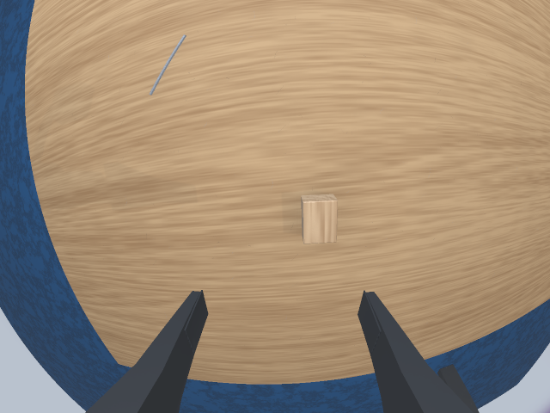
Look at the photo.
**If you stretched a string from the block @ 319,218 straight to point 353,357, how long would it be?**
That's roughly 10.4 in.

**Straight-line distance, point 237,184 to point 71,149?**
roughly 9.3 in

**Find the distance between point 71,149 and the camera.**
That's 9.0 in.

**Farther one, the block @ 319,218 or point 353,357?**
That's point 353,357.

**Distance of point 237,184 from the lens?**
That's 9.4 in.

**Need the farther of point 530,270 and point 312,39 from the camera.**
Point 530,270 lies farther out.

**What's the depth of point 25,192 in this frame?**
Looks like 40.8 in.

